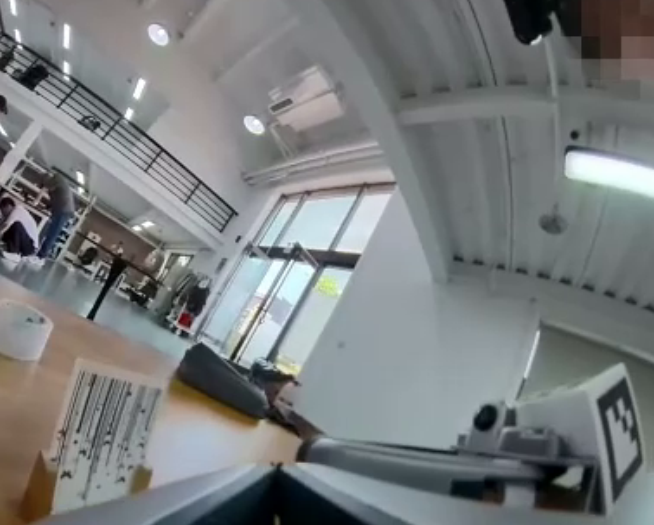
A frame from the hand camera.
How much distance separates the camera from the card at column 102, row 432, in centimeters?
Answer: 12.1 cm.
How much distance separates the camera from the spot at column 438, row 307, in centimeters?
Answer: 290.4 cm.
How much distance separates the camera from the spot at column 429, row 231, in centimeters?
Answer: 253.1 cm.
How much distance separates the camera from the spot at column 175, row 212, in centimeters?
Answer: 506.9 cm.
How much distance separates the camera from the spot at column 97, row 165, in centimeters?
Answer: 386.6 cm.
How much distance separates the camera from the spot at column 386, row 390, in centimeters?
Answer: 257.6 cm.
